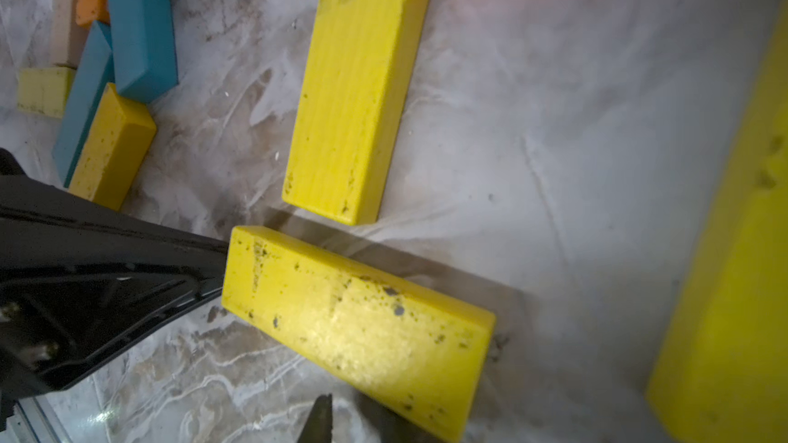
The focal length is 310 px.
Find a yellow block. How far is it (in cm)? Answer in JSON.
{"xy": [124, 127], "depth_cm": 14.9}
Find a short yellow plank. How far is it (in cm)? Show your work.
Position in the image: (42, 84)
Opposite edges: (38, 113), (48, 67)
Apparent span = √((48 - 38)² + (113 - 67)²) = 47 px
Real span ≈ 3.0 cm
Depth = focal length × real span / apparent span = 310 × 3.0 / 47 = 19.8 cm
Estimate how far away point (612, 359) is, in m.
0.069
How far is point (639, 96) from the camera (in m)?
0.065
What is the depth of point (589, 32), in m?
0.069
